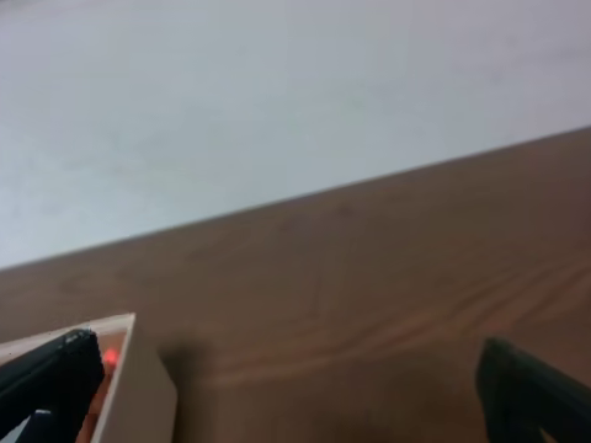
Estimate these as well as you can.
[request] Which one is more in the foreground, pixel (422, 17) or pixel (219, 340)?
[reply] pixel (219, 340)
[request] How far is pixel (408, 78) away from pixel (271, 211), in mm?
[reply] 288 millimeters
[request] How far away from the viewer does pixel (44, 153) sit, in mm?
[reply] 570 millimeters
